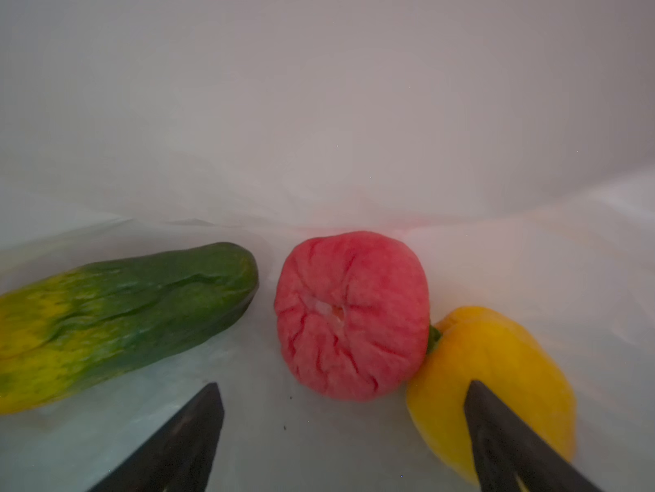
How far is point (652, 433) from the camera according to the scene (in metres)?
0.160

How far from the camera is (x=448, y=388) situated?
10.1cm

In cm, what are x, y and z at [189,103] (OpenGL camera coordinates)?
(-11.0, 10.7, -22.4)

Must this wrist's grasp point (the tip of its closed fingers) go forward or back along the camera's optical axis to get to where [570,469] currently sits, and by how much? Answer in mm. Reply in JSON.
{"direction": "back", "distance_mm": 37}

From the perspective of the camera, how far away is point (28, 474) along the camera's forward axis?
117 mm

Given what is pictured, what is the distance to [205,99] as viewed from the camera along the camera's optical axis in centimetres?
22.8

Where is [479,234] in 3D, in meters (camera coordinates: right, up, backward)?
(0.117, 0.008, -0.206)

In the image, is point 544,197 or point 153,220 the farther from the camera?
point 544,197

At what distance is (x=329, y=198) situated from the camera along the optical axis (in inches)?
7.89

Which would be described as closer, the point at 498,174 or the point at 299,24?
the point at 498,174

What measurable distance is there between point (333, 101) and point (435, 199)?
12.5 cm

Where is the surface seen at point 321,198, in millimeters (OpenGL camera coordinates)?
(-3, 32, -199)

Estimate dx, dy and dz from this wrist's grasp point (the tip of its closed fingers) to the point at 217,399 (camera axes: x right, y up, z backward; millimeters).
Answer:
(-42, 1, -1)

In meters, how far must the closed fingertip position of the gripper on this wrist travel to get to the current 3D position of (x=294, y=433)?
0.054

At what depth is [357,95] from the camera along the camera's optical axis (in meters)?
0.259

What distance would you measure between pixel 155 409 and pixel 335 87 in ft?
0.861

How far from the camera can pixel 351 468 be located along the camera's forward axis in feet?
0.425

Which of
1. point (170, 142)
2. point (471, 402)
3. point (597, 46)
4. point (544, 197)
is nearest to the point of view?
point (471, 402)

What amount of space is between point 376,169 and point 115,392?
20.3cm

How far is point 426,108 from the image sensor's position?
0.266 m

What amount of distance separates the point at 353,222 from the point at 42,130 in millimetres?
218

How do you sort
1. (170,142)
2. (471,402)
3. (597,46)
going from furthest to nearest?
(597,46) → (170,142) → (471,402)

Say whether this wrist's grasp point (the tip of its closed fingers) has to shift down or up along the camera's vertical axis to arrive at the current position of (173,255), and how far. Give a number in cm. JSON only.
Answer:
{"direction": "up", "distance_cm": 4.6}

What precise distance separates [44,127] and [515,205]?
35.5cm

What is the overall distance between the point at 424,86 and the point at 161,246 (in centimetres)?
27.7

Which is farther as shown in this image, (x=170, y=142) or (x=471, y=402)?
(x=170, y=142)

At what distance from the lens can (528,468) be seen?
6.3 cm
